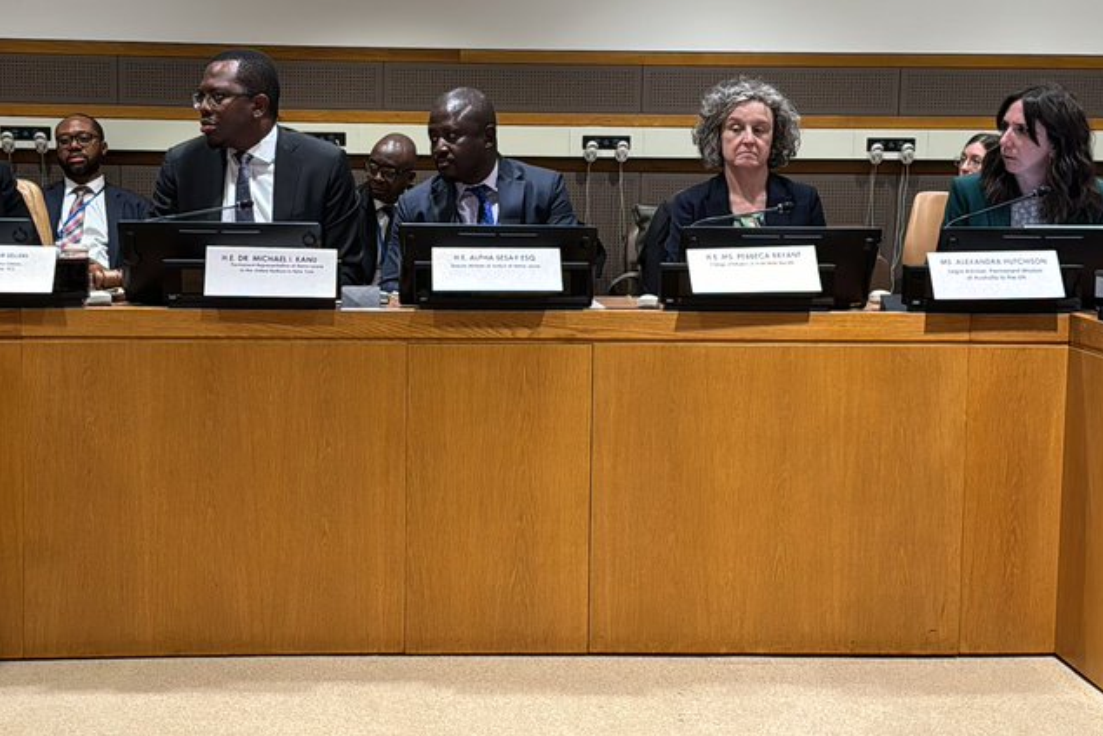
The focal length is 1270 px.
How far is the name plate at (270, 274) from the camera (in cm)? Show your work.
Endpoints: (203, 272), (339, 275)
Physical span ≈ 31.8 cm
Span in pixels = sqrt((339 - 203)^2 + (275 - 272)^2) = 136 px
Depth = focal length * physical span / span in pixels = 1270 * 31.8 / 136 = 297.0 cm
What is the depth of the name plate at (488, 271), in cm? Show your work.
Endpoints: (430, 269), (562, 271)
Physical span ≈ 31.1 cm
Span in pixels = sqrt((562 - 430)^2 + (271 - 269)^2) = 132 px
Depth = focal length * physical span / span in pixels = 1270 * 31.1 / 132 = 299.2 cm
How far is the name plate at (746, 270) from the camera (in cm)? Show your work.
Endpoints: (687, 270), (819, 270)
Physical span ≈ 31.2 cm
Span in pixels = 819 - 687 = 132 px
Depth = focal length * physical span / span in pixels = 1270 * 31.2 / 132 = 300.2 cm
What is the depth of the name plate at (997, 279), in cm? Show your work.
Endpoints: (928, 276), (1061, 275)
Physical span ≈ 31.8 cm
Span in pixels = sqrt((1061 - 928)^2 + (276 - 275)^2) = 133 px
Depth = focal length * physical span / span in pixels = 1270 * 31.8 / 133 = 303.7 cm
